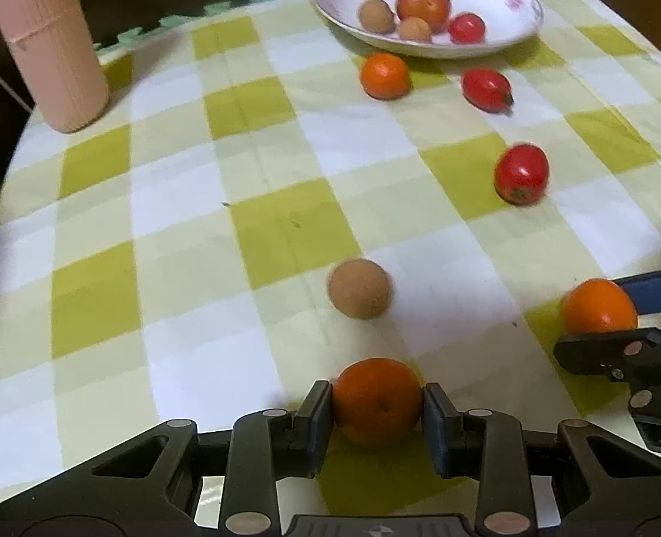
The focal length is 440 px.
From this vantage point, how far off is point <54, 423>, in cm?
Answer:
About 16.9 centimetres
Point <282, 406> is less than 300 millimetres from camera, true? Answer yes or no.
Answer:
Yes
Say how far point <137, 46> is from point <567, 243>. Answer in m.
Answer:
About 0.390 metres
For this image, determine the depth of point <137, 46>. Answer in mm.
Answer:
About 347 millimetres
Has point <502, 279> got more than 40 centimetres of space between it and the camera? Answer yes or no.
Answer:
No
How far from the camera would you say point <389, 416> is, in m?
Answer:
About 0.137 metres
